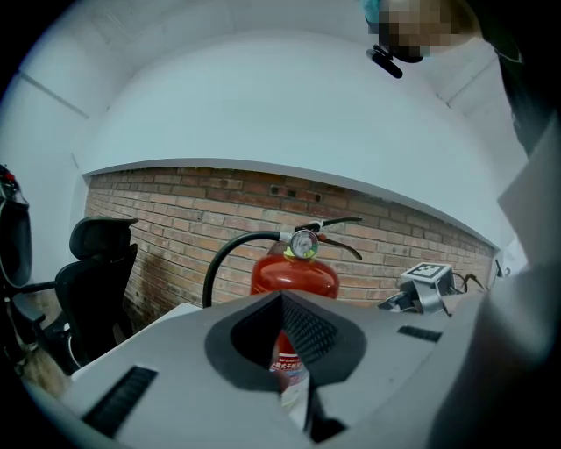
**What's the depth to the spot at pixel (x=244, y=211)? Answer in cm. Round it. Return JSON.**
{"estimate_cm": 58}

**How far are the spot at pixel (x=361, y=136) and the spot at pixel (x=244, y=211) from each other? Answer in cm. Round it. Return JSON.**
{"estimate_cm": 60}

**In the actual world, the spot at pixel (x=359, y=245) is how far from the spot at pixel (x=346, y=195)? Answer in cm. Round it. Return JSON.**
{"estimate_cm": 25}

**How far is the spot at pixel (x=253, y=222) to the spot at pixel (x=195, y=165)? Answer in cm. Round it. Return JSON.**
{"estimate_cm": 39}

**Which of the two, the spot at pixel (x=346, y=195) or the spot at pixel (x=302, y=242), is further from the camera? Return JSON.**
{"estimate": "spot at pixel (x=346, y=195)"}

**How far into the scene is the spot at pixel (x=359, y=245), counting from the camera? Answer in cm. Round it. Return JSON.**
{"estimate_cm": 56}

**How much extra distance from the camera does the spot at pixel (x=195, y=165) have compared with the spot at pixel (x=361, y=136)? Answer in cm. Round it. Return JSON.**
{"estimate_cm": 9}

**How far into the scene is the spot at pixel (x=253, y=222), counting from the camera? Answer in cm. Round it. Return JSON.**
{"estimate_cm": 58}

